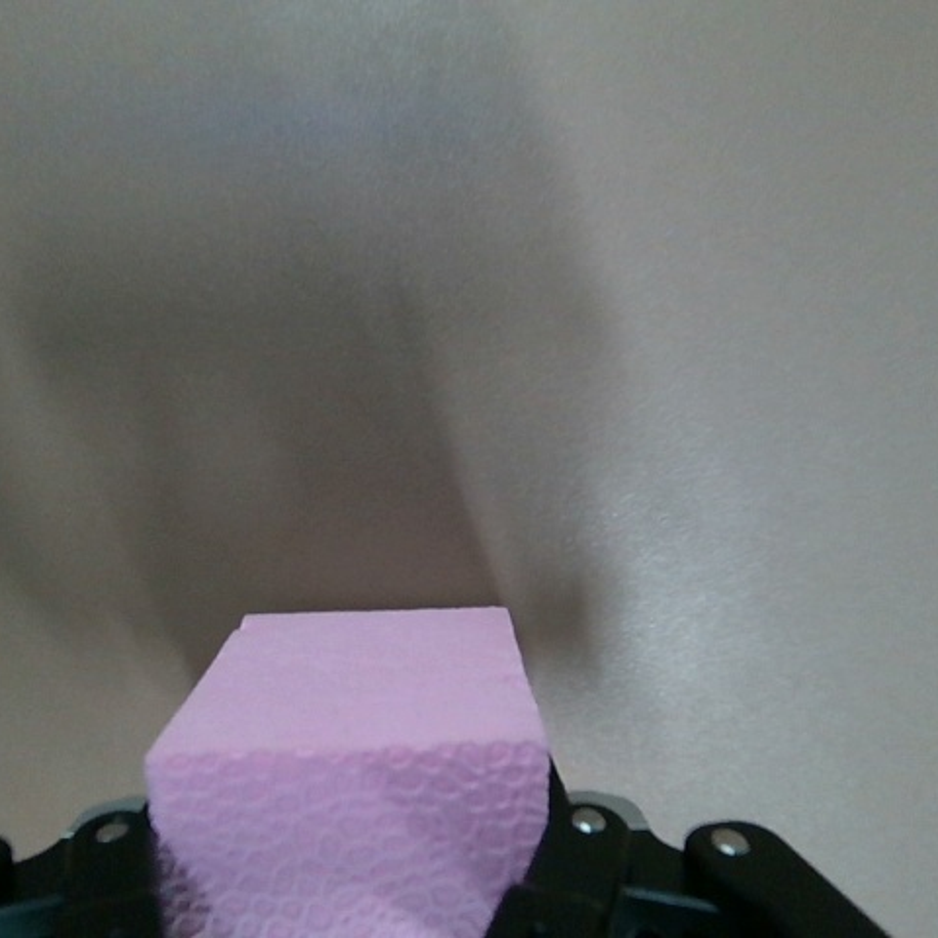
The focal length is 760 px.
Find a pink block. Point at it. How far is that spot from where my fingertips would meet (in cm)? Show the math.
Where the fingertips would meet: pixel (371, 747), depth ≈ 16.4 cm
Pink block: pixel (348, 772), depth ≈ 10.7 cm
Forward = object depth - fingertip depth = 10.7 - 16.4 = -5.7 cm
Right of the fingertips ≈ 0.1 cm
Down from the fingertips ≈ -1.7 cm
Straight-line distance = sqrt(forward^2 + right^2 + down^2) = sqrt((-5.7)^2 + 0.1^2 + (-1.7)^2) = 5.9 cm
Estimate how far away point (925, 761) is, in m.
0.167
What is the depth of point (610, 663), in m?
0.169
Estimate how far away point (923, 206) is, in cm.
15.5
